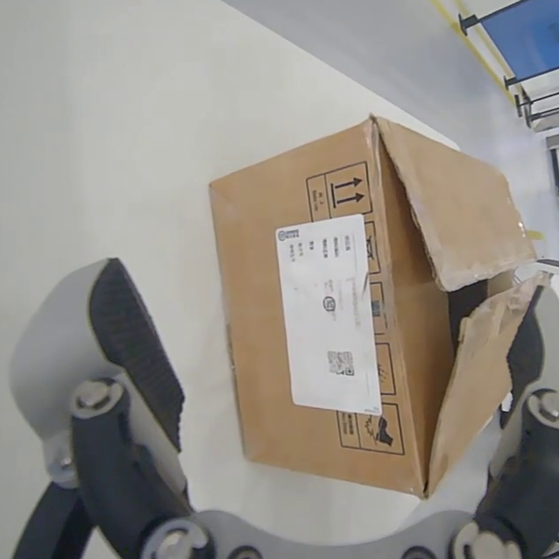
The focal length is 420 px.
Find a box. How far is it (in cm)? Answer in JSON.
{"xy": [324, 352], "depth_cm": 30.3}
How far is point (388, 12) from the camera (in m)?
2.091
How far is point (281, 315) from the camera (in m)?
0.323
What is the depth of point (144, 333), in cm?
10.6
